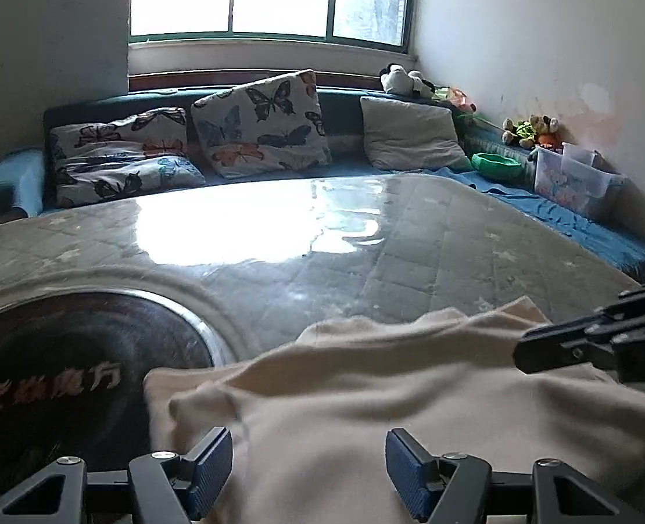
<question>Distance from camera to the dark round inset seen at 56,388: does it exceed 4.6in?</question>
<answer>Yes.</answer>
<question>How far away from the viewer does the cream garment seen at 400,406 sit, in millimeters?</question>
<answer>Roughly 188mm from the viewpoint.</answer>
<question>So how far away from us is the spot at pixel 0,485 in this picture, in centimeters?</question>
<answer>Estimated at 14.9cm.</answer>
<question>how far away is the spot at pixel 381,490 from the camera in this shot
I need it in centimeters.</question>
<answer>I'd estimate 14.8cm.</answer>
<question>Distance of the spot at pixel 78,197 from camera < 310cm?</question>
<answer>Yes.</answer>
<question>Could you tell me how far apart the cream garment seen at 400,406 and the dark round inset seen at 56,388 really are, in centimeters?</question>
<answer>Around 19.9cm, point to point.</answer>
